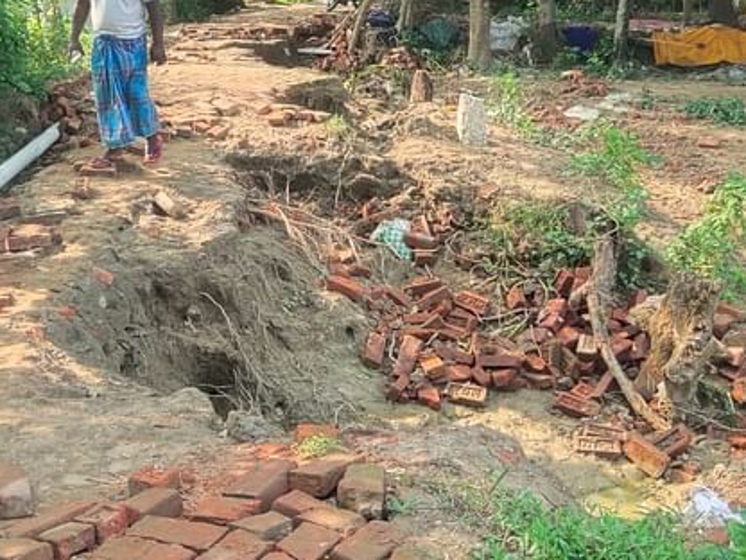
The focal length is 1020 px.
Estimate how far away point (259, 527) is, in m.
2.846
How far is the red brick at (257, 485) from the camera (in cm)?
305.1
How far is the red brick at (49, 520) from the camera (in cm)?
294.3
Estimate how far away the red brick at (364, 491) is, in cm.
296.9
